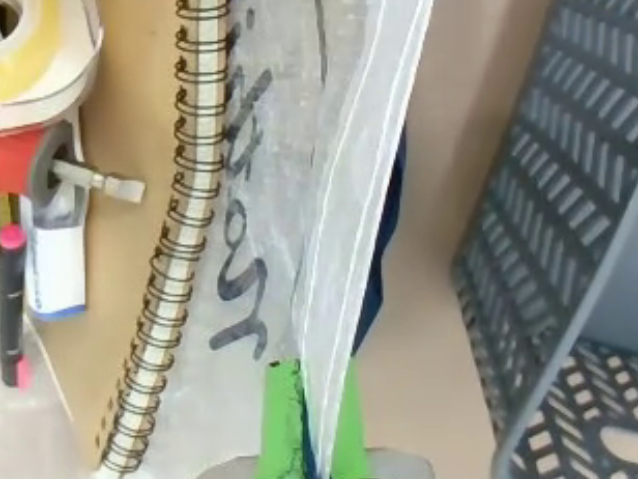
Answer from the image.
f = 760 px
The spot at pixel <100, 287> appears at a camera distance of 18cm.
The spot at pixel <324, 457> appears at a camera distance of 11cm.
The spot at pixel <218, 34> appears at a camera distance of 13cm.
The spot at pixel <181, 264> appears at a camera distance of 16cm.
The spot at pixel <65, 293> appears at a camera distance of 19cm.
